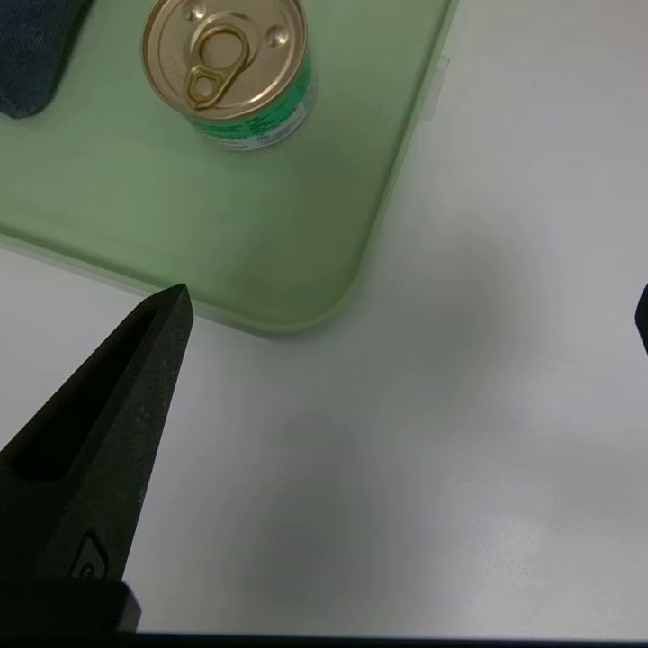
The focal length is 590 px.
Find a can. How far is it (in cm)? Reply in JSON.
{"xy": [227, 64], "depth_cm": 22.6}
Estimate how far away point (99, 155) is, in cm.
26.3
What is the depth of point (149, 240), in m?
0.256
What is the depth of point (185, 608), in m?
0.237
